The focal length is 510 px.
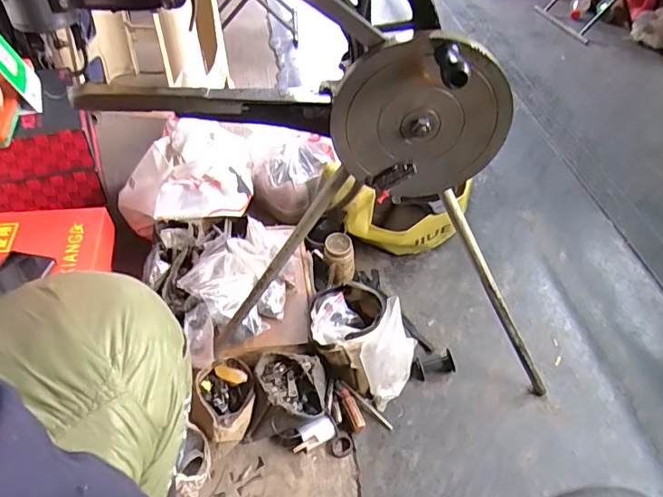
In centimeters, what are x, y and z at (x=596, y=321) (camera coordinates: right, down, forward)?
(43.8, 12.1, 84.2)

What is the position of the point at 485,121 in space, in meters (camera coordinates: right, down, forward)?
(0.141, -0.116, 0.467)

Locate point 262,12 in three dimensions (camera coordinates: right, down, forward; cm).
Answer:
(-19.6, -67.2, 144.6)

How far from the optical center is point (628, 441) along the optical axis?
712 mm

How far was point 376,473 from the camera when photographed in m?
0.669

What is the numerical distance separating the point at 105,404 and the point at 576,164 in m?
1.027

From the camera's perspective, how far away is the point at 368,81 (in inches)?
17.35

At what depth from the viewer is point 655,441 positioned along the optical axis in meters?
0.714

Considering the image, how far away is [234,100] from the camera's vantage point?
488mm

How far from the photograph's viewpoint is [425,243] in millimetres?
865

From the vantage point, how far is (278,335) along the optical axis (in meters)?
0.722

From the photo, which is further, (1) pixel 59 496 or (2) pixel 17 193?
(2) pixel 17 193

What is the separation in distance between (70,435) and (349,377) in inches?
19.03

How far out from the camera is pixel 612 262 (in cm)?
91.1

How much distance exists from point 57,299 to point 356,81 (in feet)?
0.947

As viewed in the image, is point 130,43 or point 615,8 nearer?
point 130,43

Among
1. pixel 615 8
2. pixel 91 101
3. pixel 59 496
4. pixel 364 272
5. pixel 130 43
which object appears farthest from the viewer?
pixel 615 8

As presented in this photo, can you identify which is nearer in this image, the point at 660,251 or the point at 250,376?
the point at 250,376

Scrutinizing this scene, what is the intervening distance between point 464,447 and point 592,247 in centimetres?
46.9

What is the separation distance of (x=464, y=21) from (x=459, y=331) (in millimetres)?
1023

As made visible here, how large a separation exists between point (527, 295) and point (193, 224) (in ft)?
1.878

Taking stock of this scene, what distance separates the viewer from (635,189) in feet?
3.340

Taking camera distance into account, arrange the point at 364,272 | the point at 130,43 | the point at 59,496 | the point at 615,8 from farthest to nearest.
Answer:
the point at 615,8 → the point at 130,43 → the point at 364,272 → the point at 59,496
